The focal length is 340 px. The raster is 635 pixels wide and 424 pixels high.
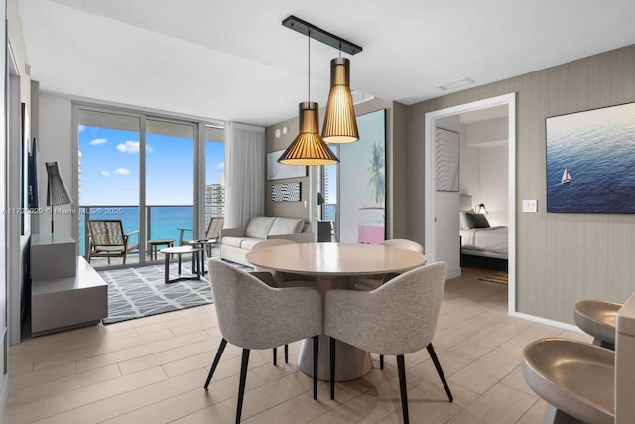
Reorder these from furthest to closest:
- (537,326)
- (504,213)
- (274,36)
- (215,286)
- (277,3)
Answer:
1. (504,213)
2. (537,326)
3. (274,36)
4. (277,3)
5. (215,286)

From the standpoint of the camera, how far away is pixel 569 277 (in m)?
3.09

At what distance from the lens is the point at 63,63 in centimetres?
379

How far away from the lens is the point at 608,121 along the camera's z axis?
2.81 meters

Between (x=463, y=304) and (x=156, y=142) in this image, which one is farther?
(x=156, y=142)

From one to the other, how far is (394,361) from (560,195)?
7.08 ft

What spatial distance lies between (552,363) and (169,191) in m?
6.55

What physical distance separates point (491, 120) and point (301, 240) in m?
4.82

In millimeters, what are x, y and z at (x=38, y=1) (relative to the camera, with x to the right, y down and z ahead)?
(-2121, -1597, 2609)

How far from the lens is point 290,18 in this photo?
232 centimetres

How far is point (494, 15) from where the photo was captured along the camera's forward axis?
7.58ft

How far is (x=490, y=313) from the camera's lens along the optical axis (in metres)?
3.43

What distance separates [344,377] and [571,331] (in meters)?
2.29

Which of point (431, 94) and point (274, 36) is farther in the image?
point (431, 94)

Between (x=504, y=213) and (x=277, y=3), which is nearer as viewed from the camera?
(x=277, y=3)

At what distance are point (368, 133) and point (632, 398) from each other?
4219 millimetres

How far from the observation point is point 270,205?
6.80 meters

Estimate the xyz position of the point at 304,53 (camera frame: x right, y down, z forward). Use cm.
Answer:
(-11, -134, 289)

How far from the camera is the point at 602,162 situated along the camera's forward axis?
283 cm

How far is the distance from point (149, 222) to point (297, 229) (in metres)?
2.71

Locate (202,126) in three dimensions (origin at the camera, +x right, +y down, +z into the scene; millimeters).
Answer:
(-2096, -1561, 6285)

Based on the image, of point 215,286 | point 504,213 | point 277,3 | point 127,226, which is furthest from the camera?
point 504,213

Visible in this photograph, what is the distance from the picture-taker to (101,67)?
386 cm
